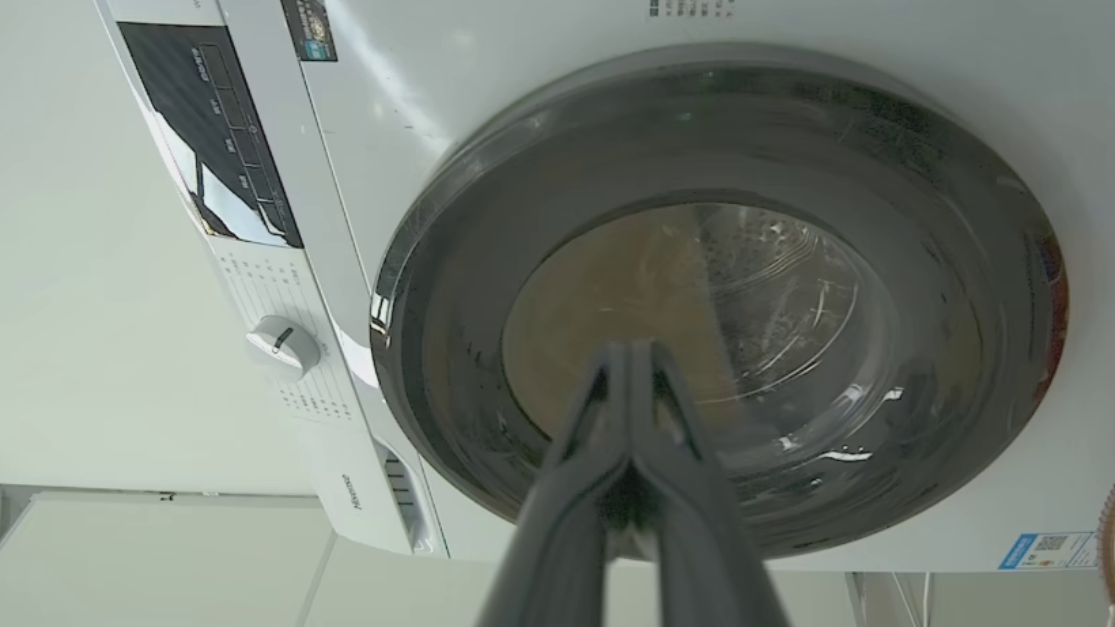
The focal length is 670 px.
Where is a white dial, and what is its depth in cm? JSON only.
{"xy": [284, 348], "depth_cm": 53.2}
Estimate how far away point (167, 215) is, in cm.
110.7
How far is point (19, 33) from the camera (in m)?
0.93
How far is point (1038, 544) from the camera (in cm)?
67.0
